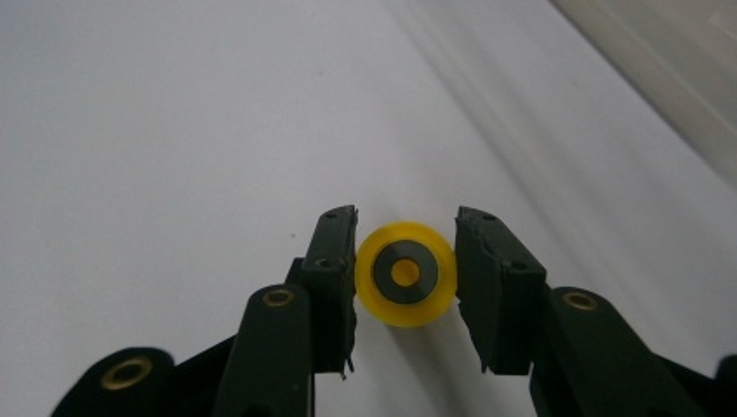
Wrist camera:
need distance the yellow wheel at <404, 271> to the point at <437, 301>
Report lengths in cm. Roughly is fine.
around 1 cm
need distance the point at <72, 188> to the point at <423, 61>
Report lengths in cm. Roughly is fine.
around 16 cm
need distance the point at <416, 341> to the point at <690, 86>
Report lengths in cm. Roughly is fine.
around 14 cm
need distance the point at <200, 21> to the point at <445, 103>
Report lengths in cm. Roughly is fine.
around 13 cm
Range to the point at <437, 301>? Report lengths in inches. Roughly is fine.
around 3 in
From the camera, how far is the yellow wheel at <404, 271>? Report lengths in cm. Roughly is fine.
around 9 cm
